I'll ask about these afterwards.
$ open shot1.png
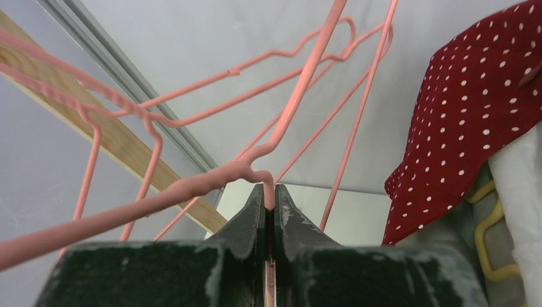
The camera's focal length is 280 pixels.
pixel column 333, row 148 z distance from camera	19.5 in
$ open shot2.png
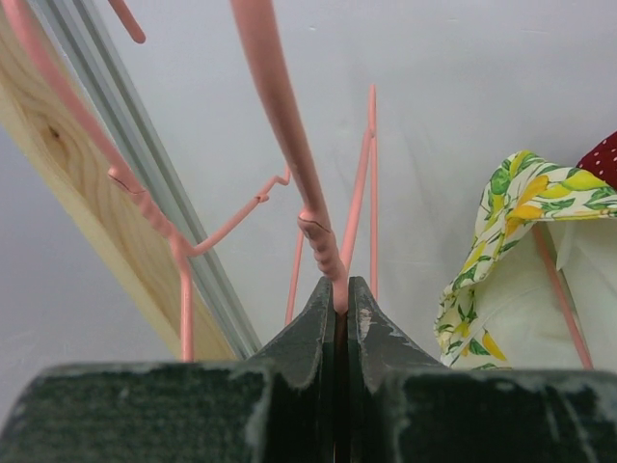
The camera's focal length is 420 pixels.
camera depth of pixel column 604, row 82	10.9 in
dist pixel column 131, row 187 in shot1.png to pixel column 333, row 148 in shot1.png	14.6 in
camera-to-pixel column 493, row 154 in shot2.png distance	13.4 in
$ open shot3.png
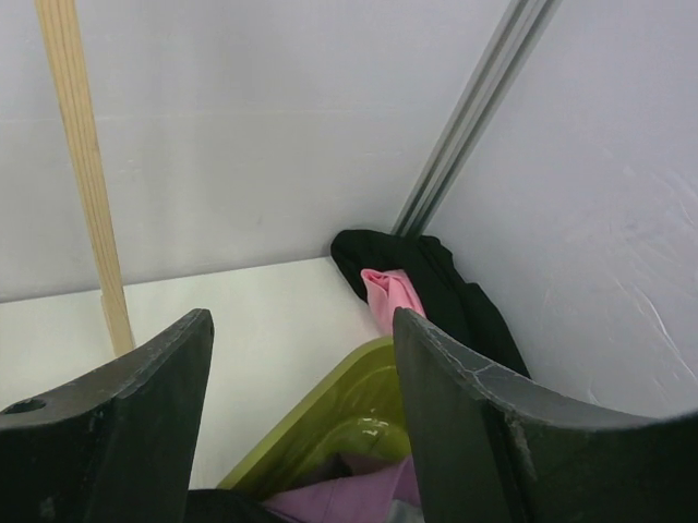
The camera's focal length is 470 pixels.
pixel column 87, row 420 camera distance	2.5 in
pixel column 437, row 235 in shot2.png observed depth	16.2 in
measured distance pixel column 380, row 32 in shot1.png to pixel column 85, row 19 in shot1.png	15.6 in
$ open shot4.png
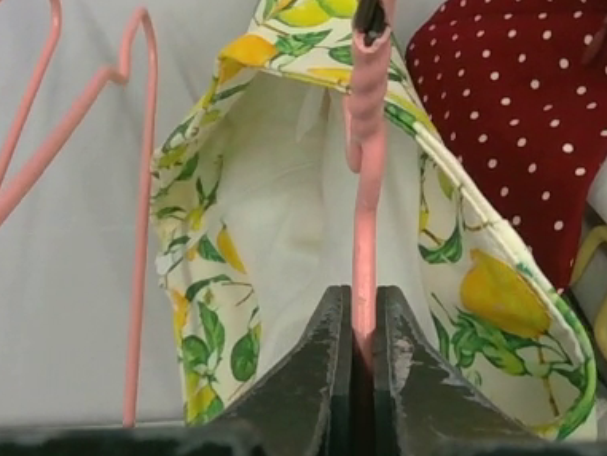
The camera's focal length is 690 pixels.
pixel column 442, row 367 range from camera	3.8 in
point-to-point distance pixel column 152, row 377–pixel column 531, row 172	16.3 in
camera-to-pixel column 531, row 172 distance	8.4 in
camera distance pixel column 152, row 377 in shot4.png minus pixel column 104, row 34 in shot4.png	8.6 in
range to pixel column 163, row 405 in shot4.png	23.1 in
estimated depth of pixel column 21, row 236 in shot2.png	15.0 in
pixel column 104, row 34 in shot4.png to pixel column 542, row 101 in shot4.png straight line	8.5 in
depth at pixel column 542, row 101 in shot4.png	8.5 in
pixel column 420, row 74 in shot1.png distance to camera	12.9 in
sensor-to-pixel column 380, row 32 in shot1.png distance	11.8 in
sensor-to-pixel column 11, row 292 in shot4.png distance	18.9 in
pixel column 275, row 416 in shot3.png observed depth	19.8 in
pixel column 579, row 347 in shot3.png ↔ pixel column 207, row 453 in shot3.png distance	15.0 in
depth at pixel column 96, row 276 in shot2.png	17.7 in
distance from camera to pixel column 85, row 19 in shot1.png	15.2 in
